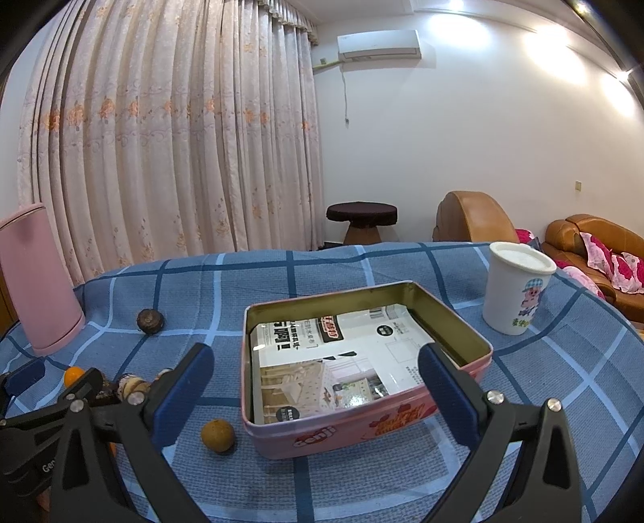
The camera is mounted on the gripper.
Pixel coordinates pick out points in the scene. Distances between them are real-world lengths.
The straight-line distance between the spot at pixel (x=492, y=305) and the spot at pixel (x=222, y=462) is 32.6 centimetres.
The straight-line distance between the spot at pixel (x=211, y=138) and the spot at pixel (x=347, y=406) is 138.3 centimetres.
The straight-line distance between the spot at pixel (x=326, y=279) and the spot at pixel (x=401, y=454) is 23.5 centimetres.
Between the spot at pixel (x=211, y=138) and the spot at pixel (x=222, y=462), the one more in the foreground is the spot at pixel (x=222, y=462).
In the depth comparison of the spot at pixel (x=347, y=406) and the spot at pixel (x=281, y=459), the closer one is the spot at pixel (x=281, y=459).
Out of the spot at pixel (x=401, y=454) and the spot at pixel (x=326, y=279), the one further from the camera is the spot at pixel (x=326, y=279).
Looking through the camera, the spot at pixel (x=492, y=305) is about 24.7 centimetres away.
